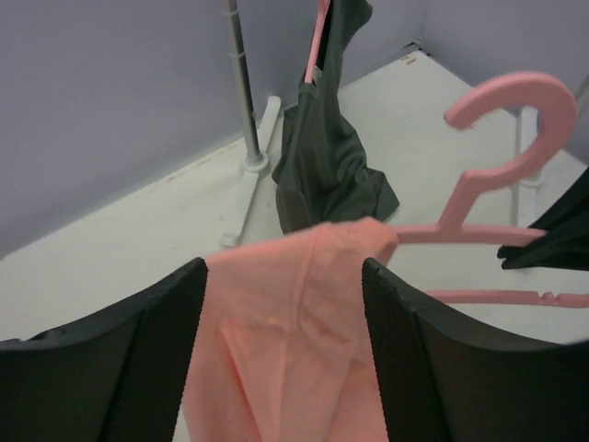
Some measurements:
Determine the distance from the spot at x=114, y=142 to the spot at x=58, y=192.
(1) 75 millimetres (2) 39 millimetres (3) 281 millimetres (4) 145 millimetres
4

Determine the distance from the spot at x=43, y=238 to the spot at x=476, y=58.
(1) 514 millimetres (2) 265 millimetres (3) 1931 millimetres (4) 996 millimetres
4

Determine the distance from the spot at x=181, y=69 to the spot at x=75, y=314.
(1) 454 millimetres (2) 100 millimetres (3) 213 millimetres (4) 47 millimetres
1

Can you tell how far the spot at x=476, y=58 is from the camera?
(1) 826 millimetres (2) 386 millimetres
1

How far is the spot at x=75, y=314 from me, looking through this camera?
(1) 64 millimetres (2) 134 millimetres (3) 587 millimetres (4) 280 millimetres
3

